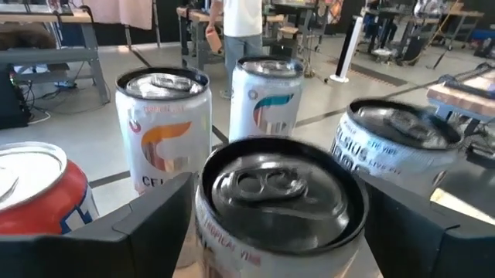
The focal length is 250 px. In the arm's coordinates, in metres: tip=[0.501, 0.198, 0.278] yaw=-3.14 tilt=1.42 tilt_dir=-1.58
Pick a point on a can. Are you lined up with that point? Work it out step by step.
Can: pixel (278, 202)
Where the gripper would land, going straight down: (272, 184)
Error right in the picture ~ -0.001 m
Error up in the picture ~ -0.022 m
Picture right, in the arm's axes = (cos(yaw), sin(yaw)) = (cos(-3.14), sin(-3.14)) = (-1.000, -0.002)
Picture up, in the arm's axes = (-sin(yaw), cos(yaw)) = (0.002, -1.000)
Move = error right * picture right + error up * picture up = -0.001 * (-1.000, -0.002) + (-0.022) * (0.002, -1.000) = (0.001, 0.022) m
New position = tip + move = (0.501, 0.198) + (0.001, 0.022) = (0.502, 0.220) m
Length of the move = sqrt(0.001**2 + 0.022**2) = 0.022 m
Lined up (within 0.02 m)? 0.022 >= 0.02, so no
